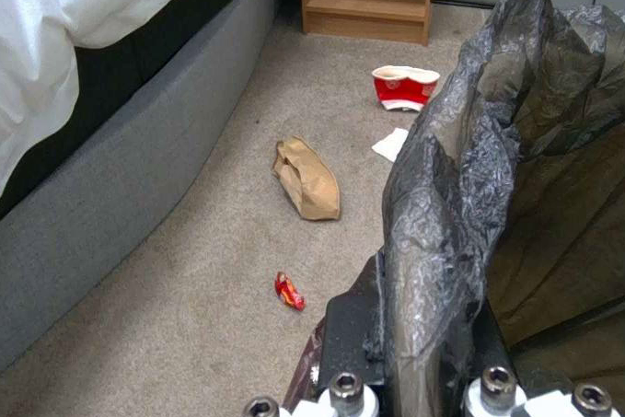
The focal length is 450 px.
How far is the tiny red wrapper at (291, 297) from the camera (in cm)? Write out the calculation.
Physical size ~ 6.3 cm
Edges: (276, 278), (301, 310)
Apparent size = sqrt((301 - 276)**2 + (310 - 278)**2) = 41 px
Depth = focal length * physical size / apparent size = 450 * 6.3 / 41 = 69.1 cm
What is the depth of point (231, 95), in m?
1.048
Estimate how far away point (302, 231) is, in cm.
84.5
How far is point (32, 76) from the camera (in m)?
0.486
